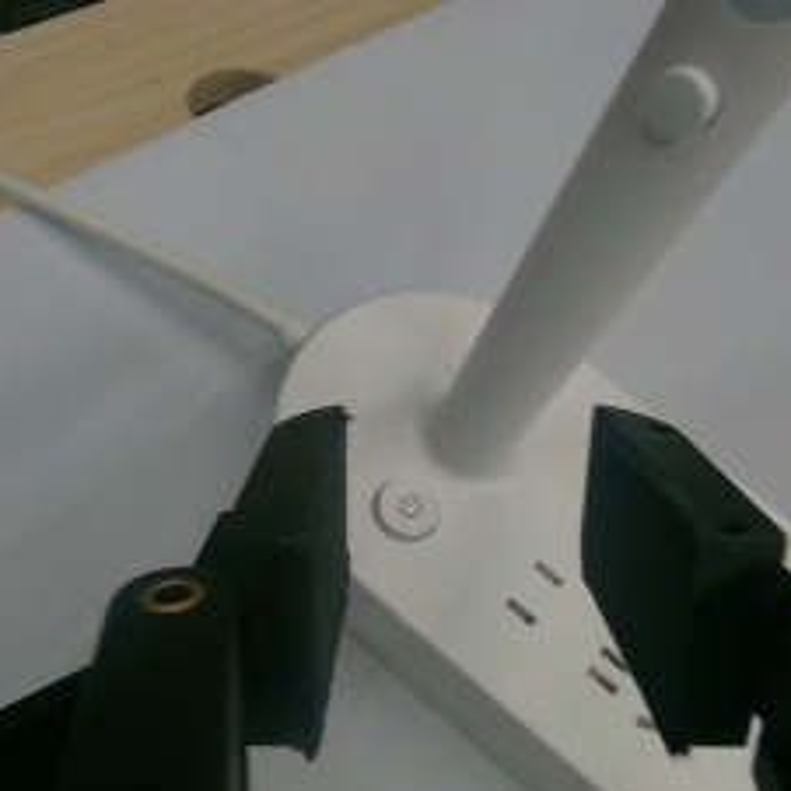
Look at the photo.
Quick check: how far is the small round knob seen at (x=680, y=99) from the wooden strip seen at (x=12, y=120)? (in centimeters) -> 26.3 centimeters
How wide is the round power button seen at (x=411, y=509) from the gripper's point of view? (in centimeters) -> 1.6 centimeters
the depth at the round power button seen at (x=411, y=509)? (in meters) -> 0.183 meters
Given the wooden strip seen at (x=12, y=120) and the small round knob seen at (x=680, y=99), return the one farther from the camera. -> The wooden strip
